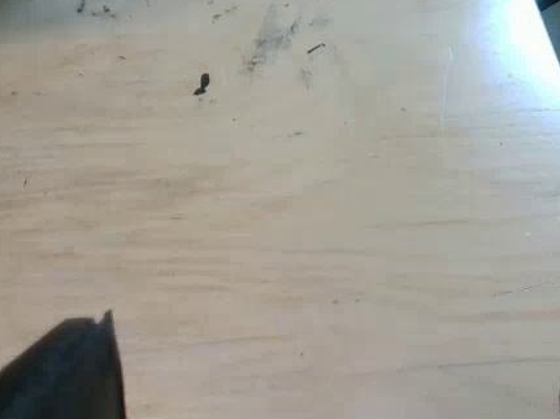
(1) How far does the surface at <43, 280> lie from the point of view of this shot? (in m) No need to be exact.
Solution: 0.32 m.
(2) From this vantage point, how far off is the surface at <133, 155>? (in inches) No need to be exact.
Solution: 14 in.
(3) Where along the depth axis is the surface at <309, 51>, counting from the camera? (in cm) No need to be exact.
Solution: 37 cm.
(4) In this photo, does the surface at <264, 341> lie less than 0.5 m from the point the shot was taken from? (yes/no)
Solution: Yes.
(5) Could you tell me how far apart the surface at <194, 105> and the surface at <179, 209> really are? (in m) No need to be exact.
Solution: 0.06 m.
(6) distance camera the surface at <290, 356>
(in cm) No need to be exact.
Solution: 29 cm.
